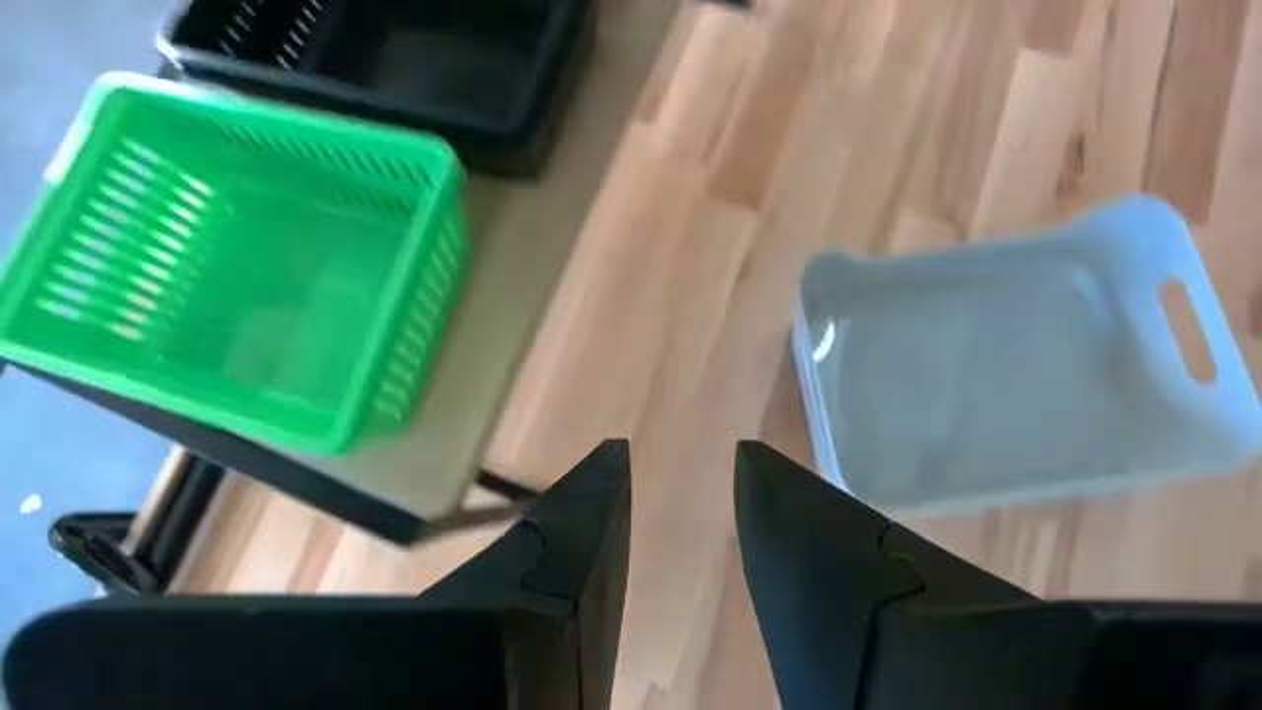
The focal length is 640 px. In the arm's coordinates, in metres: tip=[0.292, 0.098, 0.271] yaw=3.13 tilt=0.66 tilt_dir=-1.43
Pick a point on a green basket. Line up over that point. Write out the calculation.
Green basket: at (229, 286)
Spot straight below the gripper: (711, 535)
Error right in the image ≈ -0.209 m
Error up in the image ≈ 0.104 m
Image right, in the arm's axes = (cos(yaw), sin(yaw)) = (cos(3.13), sin(3.13)) = (-1.000, 0.012)
Image up, in the arm's axes = (-sin(yaw), cos(yaw)) = (-0.012, -1.000)
Move = error right × image right + error up × image up = -0.209 × (-1.000, 0.012) + 0.104 × (-0.012, -1.000) = (0.208, -0.107) m
Target = tip + move = (0.292, 0.098) + (0.208, -0.107) = (0.500, -0.009) m
Length of the move = √(0.208² + (-0.107)²) = 0.234 m
Already lined up (within 0.02 m)? 0.234 ≥ 0.02, so no
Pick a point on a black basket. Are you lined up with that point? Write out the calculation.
Black basket: at (448, 68)
Spot straight below the gripper: (711, 535)
Error right in the image ≈ -0.121 m
Error up in the image ≈ 0.223 m
Image right, in the arm's axes = (cos(yaw), sin(yaw)) = (cos(3.13), sin(3.13)) = (-1.000, 0.012)
Image up, in the arm's axes = (-sin(yaw), cos(yaw)) = (-0.012, -1.000)
Move = error right × image right + error up × image up = -0.121 × (-1.000, 0.012) + 0.223 × (-0.012, -1.000) = (0.118, -0.224) m
Target = tip + move = (0.292, 0.098) + (0.118, -0.224) = (0.410, -0.126) m
Length of the move = √(0.118² + (-0.224)²) = 0.253 m
Lined up (within 0.02 m)? 0.253 ≥ 0.02, so no
